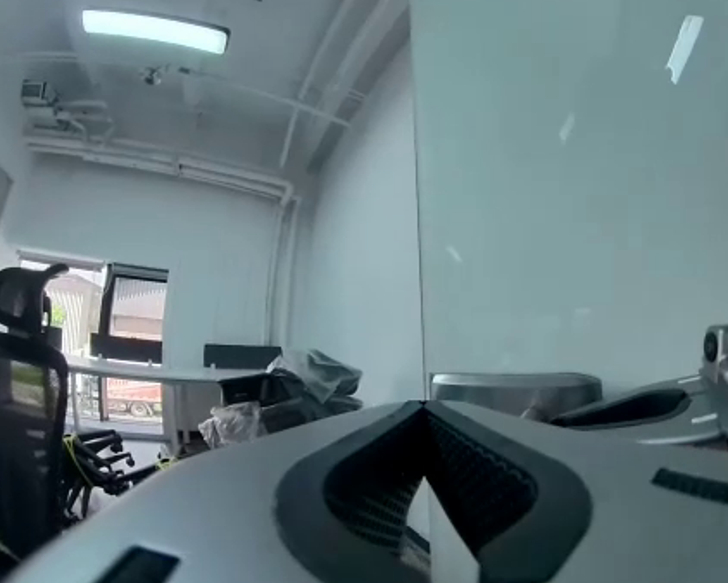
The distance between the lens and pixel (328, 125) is 2.69 m.
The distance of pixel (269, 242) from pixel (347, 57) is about 2.20 m.
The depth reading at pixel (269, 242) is 3.21 m.
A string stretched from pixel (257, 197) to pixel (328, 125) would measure 1.26 m.
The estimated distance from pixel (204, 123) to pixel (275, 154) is 1.00 m.
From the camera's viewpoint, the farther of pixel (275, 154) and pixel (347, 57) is pixel (275, 154).
